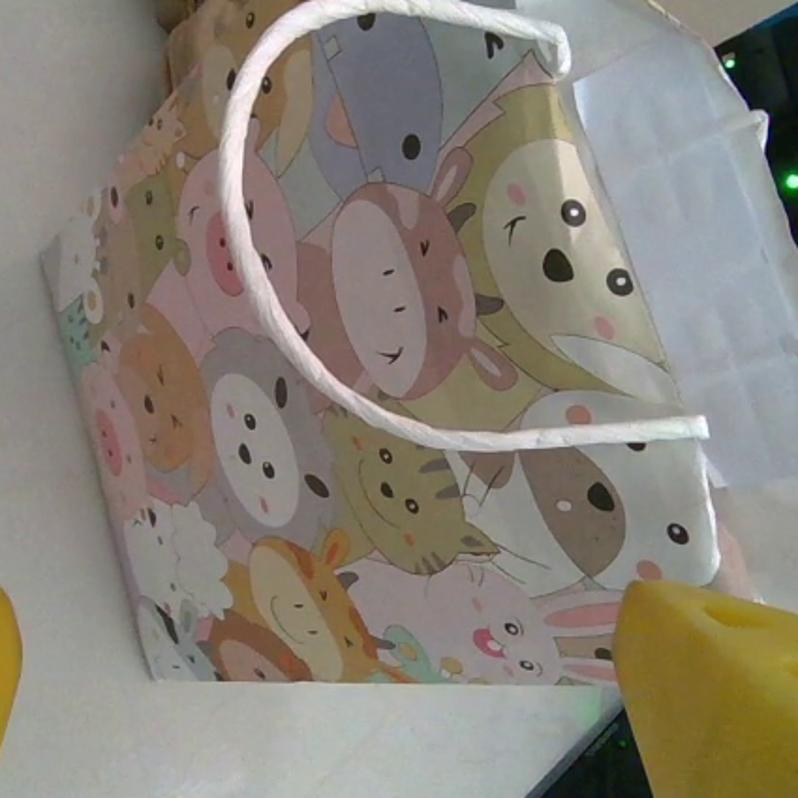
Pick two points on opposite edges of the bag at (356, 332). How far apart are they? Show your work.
Actual size ≈ 27.7 cm
Edge pixels: (88, 427), (770, 187)
Apparent size = sqrt((770 - 88)^2 + (427 - 187)^2) = 723 px
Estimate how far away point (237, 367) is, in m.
0.237
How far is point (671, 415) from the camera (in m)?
0.142
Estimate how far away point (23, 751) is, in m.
0.294
